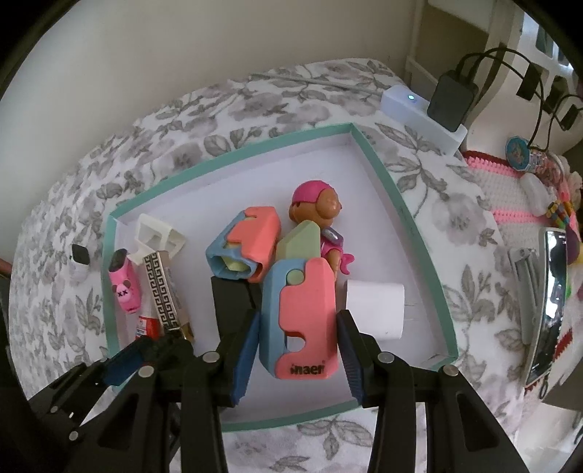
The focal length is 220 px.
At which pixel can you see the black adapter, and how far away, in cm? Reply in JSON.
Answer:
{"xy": [233, 302], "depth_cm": 13.6}

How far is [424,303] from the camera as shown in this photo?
6.22 inches

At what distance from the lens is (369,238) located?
0.596 feet

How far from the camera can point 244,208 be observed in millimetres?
201

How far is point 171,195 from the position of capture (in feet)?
0.68

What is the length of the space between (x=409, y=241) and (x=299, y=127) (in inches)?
6.80

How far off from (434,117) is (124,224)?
0.39 m

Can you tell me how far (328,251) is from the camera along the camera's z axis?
156 mm

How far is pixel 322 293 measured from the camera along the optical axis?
12.0 cm

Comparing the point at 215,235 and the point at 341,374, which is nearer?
the point at 341,374

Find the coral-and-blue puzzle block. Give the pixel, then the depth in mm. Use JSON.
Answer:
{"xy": [302, 317], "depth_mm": 113}

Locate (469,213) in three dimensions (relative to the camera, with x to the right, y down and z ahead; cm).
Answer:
(18.3, -4.6, 18.1)

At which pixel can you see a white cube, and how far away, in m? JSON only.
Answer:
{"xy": [375, 307], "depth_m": 0.138}

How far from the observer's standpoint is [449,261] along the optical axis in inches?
6.66

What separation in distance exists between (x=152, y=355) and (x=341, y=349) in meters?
0.14

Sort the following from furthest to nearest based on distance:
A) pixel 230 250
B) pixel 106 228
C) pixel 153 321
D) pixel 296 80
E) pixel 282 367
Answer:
pixel 296 80 > pixel 106 228 > pixel 153 321 > pixel 230 250 > pixel 282 367

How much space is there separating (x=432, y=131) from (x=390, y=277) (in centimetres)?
18.8

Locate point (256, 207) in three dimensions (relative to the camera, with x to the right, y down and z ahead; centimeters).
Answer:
(-3.2, -4.0, 17.8)

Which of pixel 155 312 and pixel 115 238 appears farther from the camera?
pixel 115 238

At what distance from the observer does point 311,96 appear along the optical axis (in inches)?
9.81
